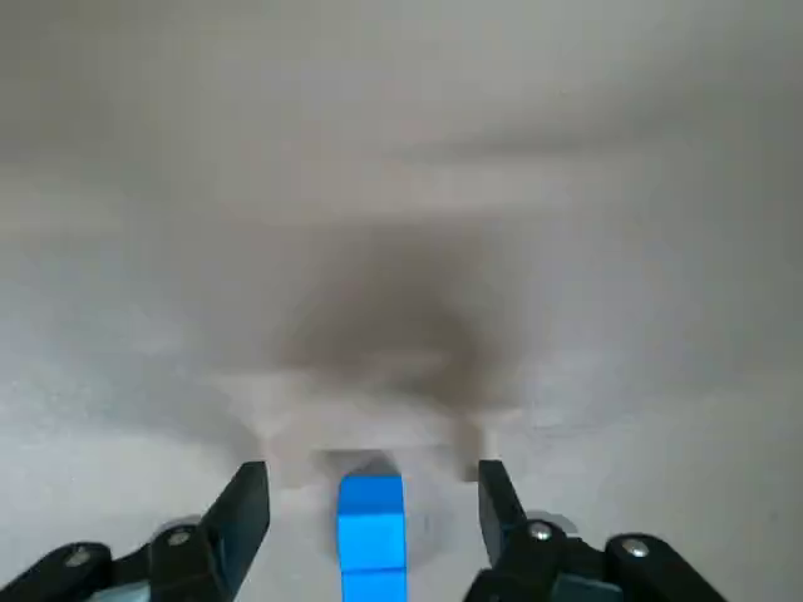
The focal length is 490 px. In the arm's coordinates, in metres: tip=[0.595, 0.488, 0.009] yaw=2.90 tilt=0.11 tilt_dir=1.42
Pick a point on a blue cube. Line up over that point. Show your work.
Blue cube: at (370, 524)
Where the gripper would land: (376, 473)
Error right in the picture ~ -0.001 m
Error up in the picture ~ -0.005 m
Picture right, in the arm's axes = (cos(yaw), sin(yaw)) = (cos(2.90), sin(2.90)) = (-0.971, 0.239)
Picture up, in the arm's axes = (-sin(yaw), cos(yaw)) = (-0.239, -0.971)
Move = error right * picture right + error up * picture up = -0.001 * (-0.971, 0.239) + (-0.005) * (-0.239, -0.971) = (0.002, 0.005) m
New position = tip + move = (0.595, 0.488) + (0.002, 0.005) = (0.597, 0.493) m
Length of the move = sqrt(0.002**2 + 0.005**2) = 0.005 m
Already lined up (within 0.02 m)? 0.005 < 0.02, so yes
